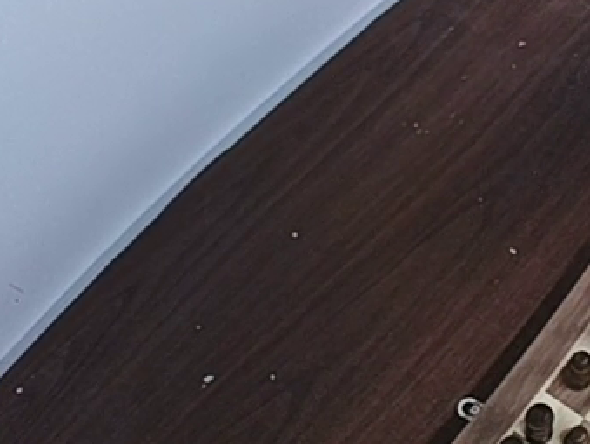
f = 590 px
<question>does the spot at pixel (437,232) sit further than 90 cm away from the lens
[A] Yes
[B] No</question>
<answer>[B]</answer>
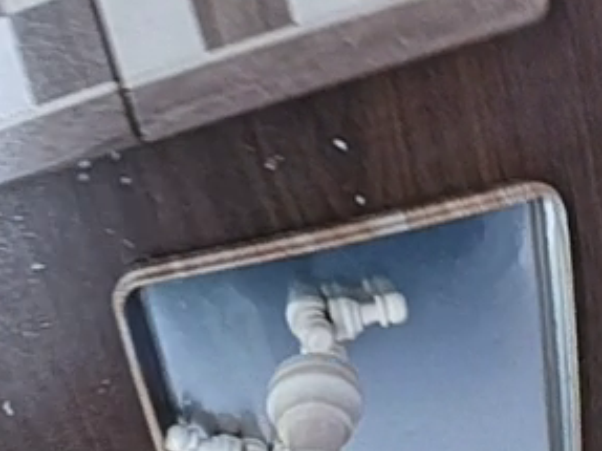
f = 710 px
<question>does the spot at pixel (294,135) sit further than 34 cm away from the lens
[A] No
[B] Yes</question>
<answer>[A]</answer>
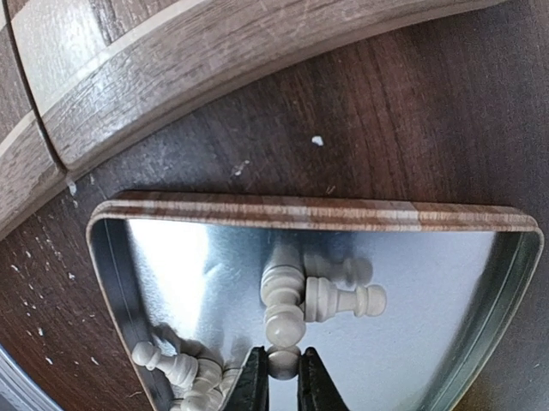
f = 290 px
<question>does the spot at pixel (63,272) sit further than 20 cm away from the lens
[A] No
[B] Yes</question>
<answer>[A]</answer>
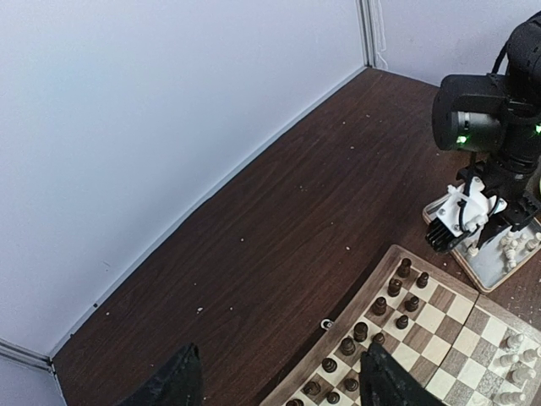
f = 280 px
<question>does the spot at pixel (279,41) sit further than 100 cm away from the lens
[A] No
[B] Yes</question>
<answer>[A]</answer>
